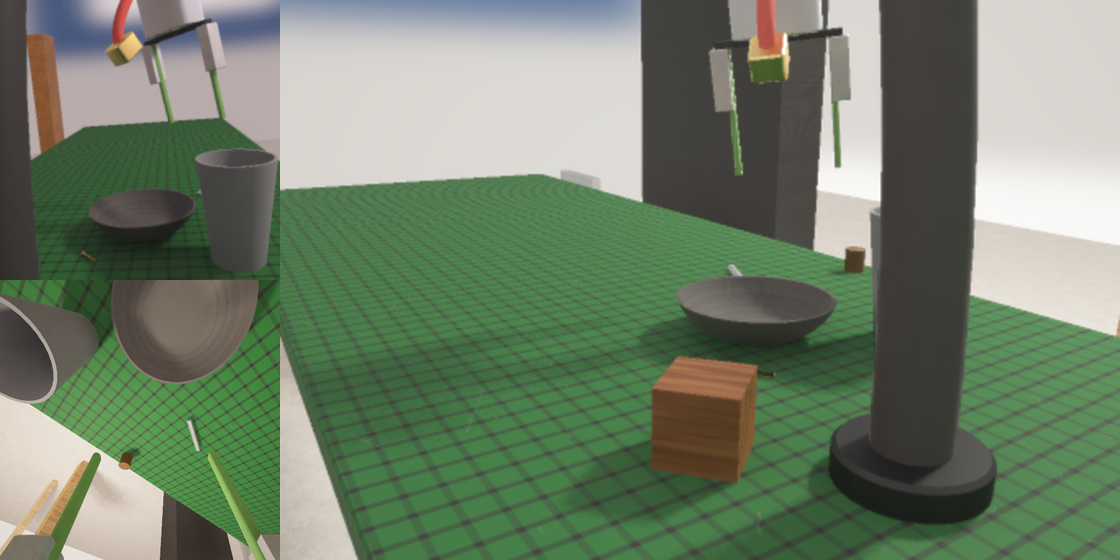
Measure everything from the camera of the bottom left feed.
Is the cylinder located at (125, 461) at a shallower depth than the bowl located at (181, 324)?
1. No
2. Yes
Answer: 1. No
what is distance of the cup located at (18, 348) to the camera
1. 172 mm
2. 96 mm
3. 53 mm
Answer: 1. 172 mm
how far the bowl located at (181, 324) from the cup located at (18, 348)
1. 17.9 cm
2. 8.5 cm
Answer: 1. 17.9 cm
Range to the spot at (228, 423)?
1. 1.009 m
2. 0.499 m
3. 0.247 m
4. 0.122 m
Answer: 3. 0.247 m
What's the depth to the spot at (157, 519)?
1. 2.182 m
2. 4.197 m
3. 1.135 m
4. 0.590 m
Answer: 1. 2.182 m
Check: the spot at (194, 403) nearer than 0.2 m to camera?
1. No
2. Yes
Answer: 1. No
